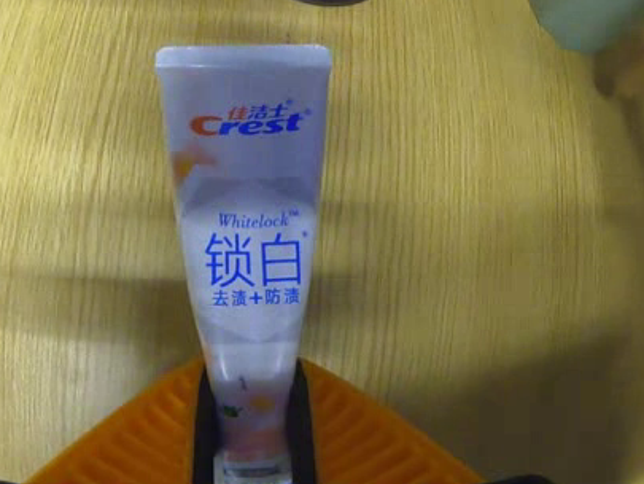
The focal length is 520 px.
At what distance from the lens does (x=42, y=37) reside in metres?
0.237

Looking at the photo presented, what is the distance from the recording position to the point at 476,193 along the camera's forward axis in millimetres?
302

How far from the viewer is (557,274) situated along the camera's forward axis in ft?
1.041

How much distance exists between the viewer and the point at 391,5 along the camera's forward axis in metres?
0.296

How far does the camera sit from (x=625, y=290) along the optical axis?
1.101 feet

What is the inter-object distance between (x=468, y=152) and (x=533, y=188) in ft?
0.184

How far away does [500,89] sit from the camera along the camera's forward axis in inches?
12.34

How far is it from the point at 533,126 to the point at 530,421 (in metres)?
0.225

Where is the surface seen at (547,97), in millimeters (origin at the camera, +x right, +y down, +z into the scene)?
(164, -107, 325)

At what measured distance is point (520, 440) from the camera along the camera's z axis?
0.308m

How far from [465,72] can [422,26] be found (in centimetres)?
4.5

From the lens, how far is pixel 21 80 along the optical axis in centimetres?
23.4

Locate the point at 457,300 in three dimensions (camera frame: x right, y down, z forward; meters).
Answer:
(0.080, 0.041, 0.296)

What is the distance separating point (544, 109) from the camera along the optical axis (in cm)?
32.3

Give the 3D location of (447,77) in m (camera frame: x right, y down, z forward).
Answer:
(0.083, -0.115, 0.303)
